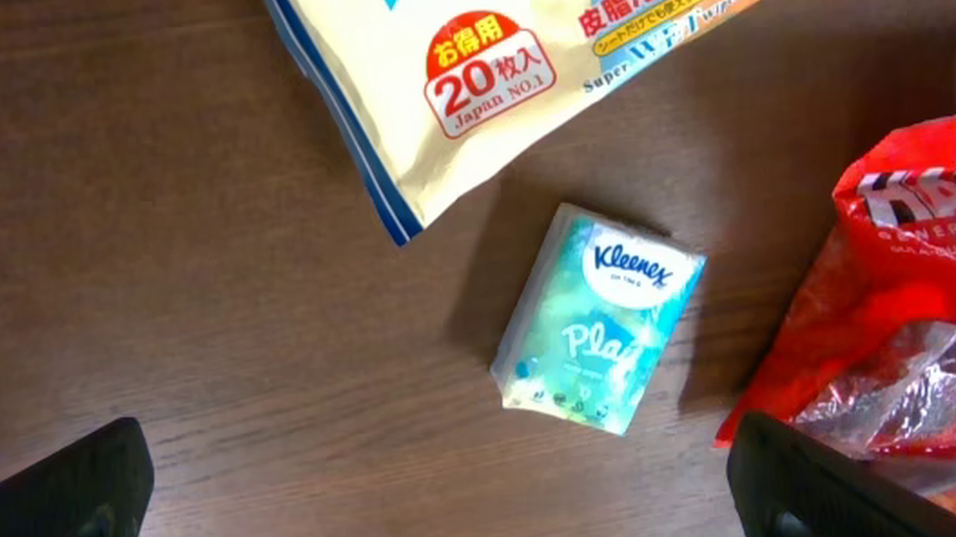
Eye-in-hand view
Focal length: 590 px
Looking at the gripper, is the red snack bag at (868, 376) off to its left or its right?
right
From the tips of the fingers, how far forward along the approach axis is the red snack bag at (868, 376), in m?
0.090
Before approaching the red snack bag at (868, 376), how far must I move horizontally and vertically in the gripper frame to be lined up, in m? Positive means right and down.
[0.147, 0.059]
